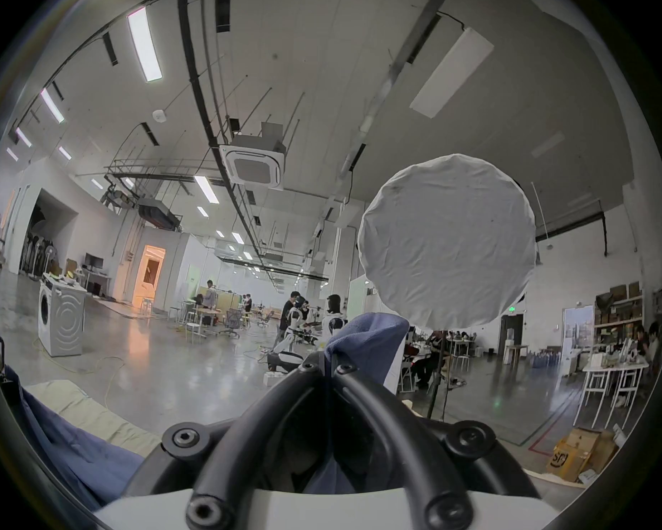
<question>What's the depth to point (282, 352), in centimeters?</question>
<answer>It's about 361.9 cm away.</answer>
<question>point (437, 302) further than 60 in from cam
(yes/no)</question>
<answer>No</answer>
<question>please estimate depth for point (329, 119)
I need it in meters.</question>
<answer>Roughly 3.744 m from the viewpoint.</answer>
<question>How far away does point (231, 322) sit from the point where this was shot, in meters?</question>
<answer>About 5.561 m.</answer>
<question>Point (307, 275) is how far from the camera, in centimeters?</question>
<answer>I'd estimate 729.2 cm.</answer>
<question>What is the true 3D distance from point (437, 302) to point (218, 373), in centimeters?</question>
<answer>Looks like 335.7 cm.</answer>
